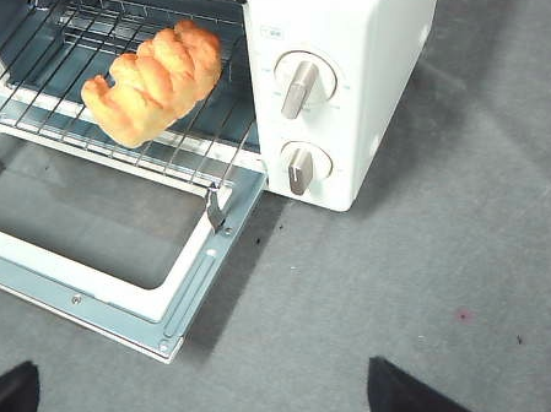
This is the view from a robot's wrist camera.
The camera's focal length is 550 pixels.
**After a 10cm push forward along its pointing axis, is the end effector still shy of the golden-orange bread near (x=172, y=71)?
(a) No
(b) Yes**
b

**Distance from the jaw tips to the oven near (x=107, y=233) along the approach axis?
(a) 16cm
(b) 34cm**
b

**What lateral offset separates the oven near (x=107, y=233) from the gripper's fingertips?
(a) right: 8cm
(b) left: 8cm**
b

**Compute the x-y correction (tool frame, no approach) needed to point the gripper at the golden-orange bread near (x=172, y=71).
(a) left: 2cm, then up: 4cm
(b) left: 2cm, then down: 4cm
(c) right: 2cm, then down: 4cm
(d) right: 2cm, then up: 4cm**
a

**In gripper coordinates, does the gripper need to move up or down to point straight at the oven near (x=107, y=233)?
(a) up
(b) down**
b

